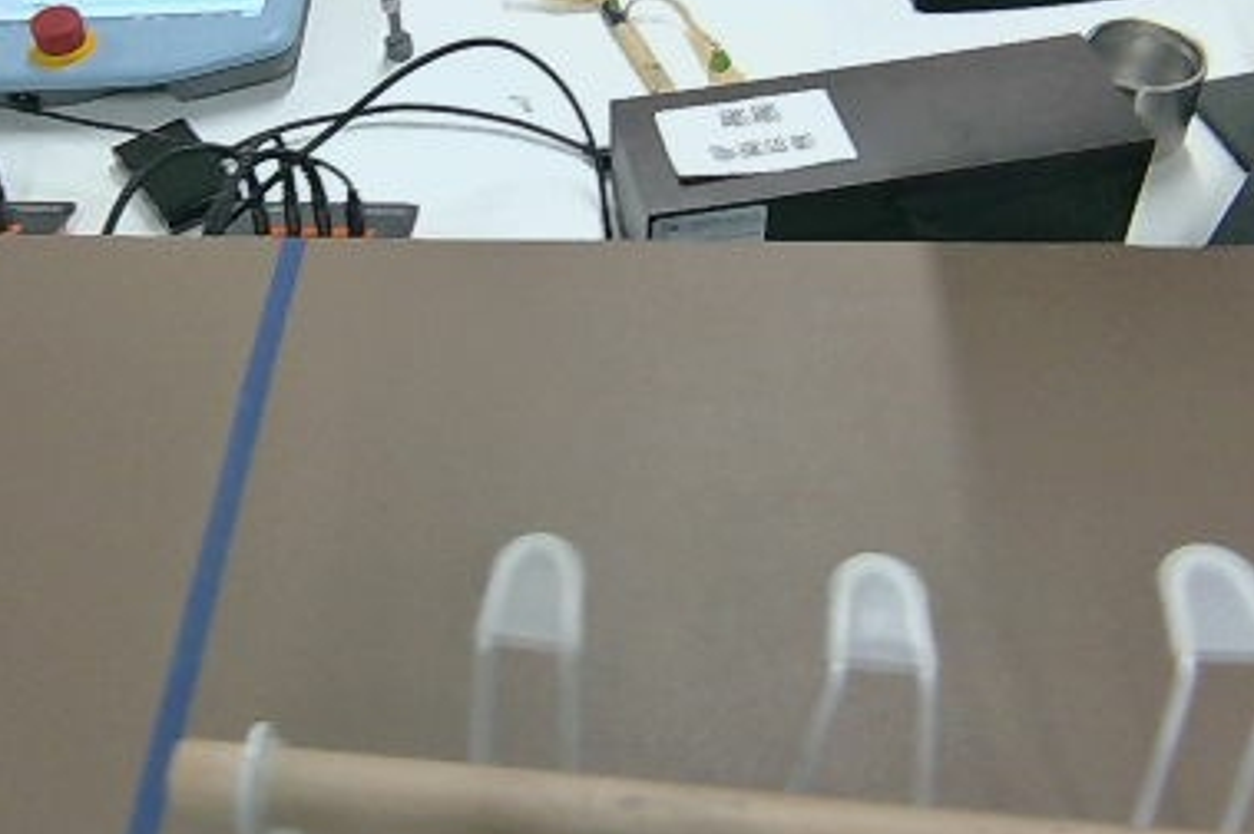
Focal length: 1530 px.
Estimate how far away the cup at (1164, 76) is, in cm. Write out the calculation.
Actual span ≈ 5.4 cm
Opposite edges: (1126, 21), (1190, 113)
Apparent span = √((1190 − 1126)² + (113 − 21)²) = 112 px
Depth = focal length × actual span / apparent span = 1530 × 5.4 / 112 = 73.8 cm
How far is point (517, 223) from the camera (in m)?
0.752
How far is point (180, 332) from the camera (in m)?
0.577
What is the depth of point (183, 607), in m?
0.491
